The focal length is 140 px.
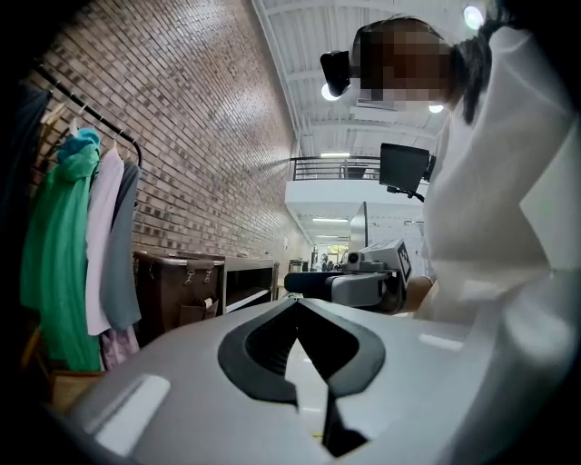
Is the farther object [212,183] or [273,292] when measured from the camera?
[273,292]

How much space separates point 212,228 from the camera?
1188 mm

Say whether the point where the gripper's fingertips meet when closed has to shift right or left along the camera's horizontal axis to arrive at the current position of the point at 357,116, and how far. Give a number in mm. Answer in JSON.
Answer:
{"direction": "right", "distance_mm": 1544}

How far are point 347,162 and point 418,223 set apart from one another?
90.47 inches

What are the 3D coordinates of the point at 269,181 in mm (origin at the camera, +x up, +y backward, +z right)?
(907, -2352, -389)

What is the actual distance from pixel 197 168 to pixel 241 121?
0.960m

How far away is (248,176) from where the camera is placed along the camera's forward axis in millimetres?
1706

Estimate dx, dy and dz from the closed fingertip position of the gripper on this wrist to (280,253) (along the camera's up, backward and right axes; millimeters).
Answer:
(-468, -3099, -244)

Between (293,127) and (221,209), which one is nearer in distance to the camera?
(221,209)

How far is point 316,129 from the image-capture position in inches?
127.26

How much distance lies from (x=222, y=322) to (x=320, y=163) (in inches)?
157.46

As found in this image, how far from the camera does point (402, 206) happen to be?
2.181 metres

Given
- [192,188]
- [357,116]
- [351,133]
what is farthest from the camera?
[351,133]

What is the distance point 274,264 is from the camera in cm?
141.7

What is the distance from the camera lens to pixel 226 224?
1374mm

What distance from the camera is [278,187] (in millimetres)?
2793

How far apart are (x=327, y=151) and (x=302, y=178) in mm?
1356

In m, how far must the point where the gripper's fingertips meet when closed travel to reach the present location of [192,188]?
1.208

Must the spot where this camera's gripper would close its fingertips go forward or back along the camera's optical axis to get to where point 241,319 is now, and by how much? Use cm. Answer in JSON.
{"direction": "back", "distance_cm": 3.9}

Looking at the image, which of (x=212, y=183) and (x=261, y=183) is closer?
(x=212, y=183)

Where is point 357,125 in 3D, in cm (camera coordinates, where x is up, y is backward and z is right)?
(266.6, -274.1, 166.1)

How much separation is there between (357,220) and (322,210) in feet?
5.449

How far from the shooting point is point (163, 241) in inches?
28.56

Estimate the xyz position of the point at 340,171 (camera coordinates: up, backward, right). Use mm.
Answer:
(1554, -3230, 1275)

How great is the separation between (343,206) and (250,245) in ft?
7.329

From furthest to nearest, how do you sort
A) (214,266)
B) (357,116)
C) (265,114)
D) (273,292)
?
(357,116), (265,114), (273,292), (214,266)

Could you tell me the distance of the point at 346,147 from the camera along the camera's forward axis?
3524 mm
